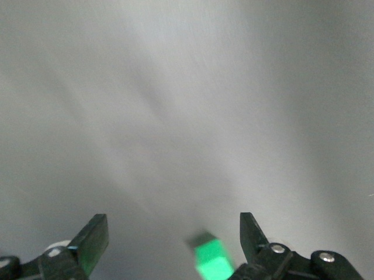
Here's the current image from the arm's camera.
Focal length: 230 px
| the green cube near x=210, y=258 distance from lens | 11.4 inches |
| camera depth of the spot at x=142, y=63 | 10.0 inches |
| sensor-to-spot at x=166, y=163 distance | 11.2 inches |
| the spot at x=235, y=241 z-depth | 12.4 inches |
| camera range to the spot at x=210, y=233 | 12.2 inches |
| the spot at x=110, y=239 depth value | 12.2 inches |
| the spot at x=340, y=238 camera distance | 12.5 inches |
